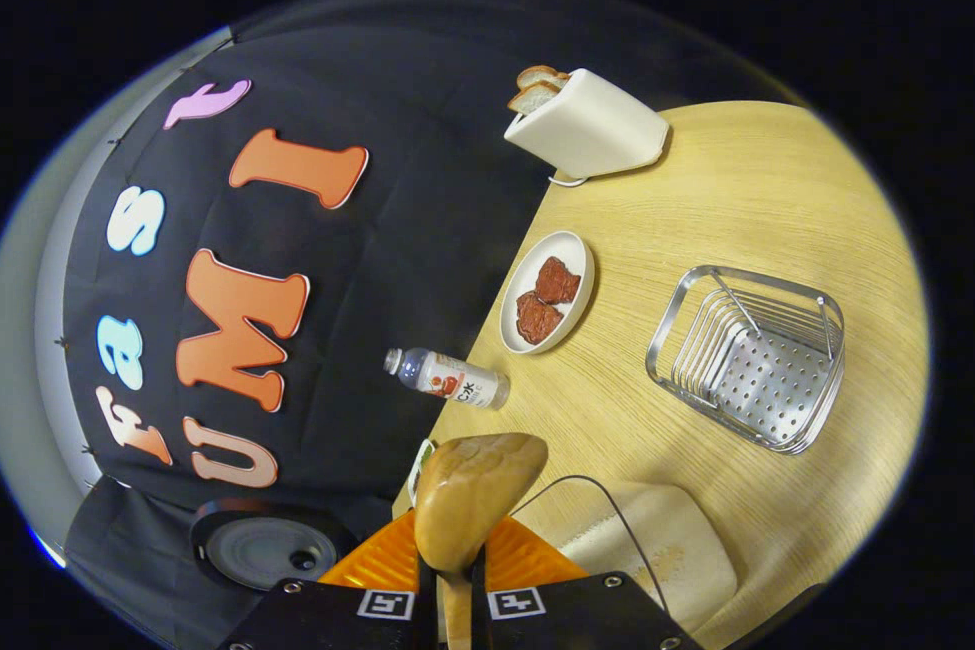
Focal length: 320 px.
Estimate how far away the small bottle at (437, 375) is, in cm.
47.6
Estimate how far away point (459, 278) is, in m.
0.651
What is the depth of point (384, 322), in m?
0.671
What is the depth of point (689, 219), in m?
0.222
